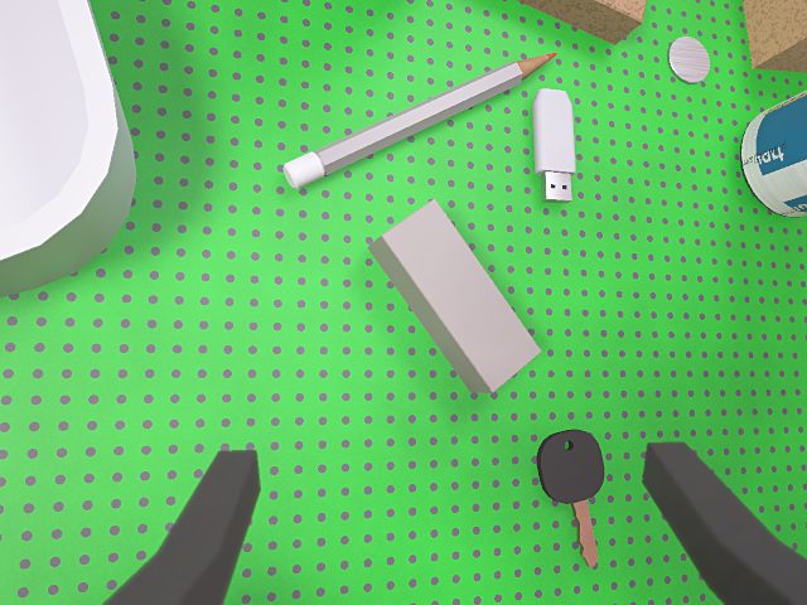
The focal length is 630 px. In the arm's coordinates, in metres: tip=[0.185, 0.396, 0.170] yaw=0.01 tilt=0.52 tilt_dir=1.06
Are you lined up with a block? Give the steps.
Block: pixel (454, 299)
Where the gripper would land: (338, 425)
Offset right in the picture: about 0.038 m
Offset up in the picture: about 0.045 m
Picture right, in the arm's axes = (cos(yaw), sin(yaw)) = (cos(0.01), sin(0.01)) = (1.000, 0.010)
Picture up, in the arm's axes = (-sin(yaw), cos(yaw)) = (-0.010, 1.000)
Move = offset right * picture right + offset up * picture up = 0.038 * (1.000, 0.010) + 0.045 * (-0.010, 1.000) = (0.038, 0.045) m
Target = tip + move = (0.185, 0.396) + (0.038, 0.045) = (0.223, 0.441) m
Distance to move = sqrt(0.038^2 + 0.045^2) = 0.059 m
Lined up (within 0.02 m)? 0.059 >= 0.02, so no
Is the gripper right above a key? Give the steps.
Key: pixel (573, 479)
Where the gripper would land: (338, 425)
Offset right in the picture: about 0.094 m
Offset up in the picture: about -0.024 m
Picture right, in the arm's axes = (cos(yaw), sin(yaw)) = (cos(0.01), sin(0.01)) = (1.000, 0.010)
Picture up, in the arm's axes = (-sin(yaw), cos(yaw)) = (-0.010, 1.000)
Move = offset right * picture right + offset up * picture up = 0.094 * (1.000, 0.010) + (-0.024) * (-0.010, 1.000) = (0.094, -0.023) m
Target = tip + move = (0.185, 0.396) + (0.094, -0.023) = (0.279, 0.373) m
Distance to move = sqrt(0.094^2 + (-0.023)^2) = 0.097 m
Lined up (within 0.02 m)? 0.097 >= 0.02, so no
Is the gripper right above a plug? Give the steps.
Plug: pixel (554, 144)
Where the gripper would land: (338, 425)
Offset right in the picture: about 0.090 m
Offset up in the picture: about 0.112 m
Picture right, in the arm's axes = (cos(yaw), sin(yaw)) = (cos(0.01), sin(0.01)) = (1.000, 0.010)
Picture up, in the arm's axes = (-sin(yaw), cos(yaw)) = (-0.010, 1.000)
Move = offset right * picture right + offset up * picture up = 0.090 * (1.000, 0.010) + 0.112 * (-0.010, 1.000) = (0.089, 0.113) m
Target = tip + move = (0.185, 0.396) + (0.089, 0.113) = (0.274, 0.509) m
Distance to move = sqrt(0.089^2 + 0.113^2) = 0.144 m
Lined up (within 0.02 m)? 0.144 >= 0.02, so no
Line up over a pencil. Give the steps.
Pencil: pixel (409, 121)
Where the gripper would land: (338, 425)
Offset right in the picture: about 0.026 m
Offset up in the picture: about 0.115 m
Picture right, in the arm's axes = (cos(yaw), sin(yaw)) = (cos(0.01), sin(0.01)) = (1.000, 0.010)
Picture up, in the arm's axes = (-sin(yaw), cos(yaw)) = (-0.010, 1.000)
Move = offset right * picture right + offset up * picture up = 0.026 * (1.000, 0.010) + 0.115 * (-0.010, 1.000) = (0.025, 0.115) m
Target = tip + move = (0.185, 0.396) + (0.025, 0.115) = (0.210, 0.511) m
Distance to move = sqrt(0.025^2 + 0.115^2) = 0.118 m
Lined up before moving (within 0.02 m)? 0.118 >= 0.02, so no
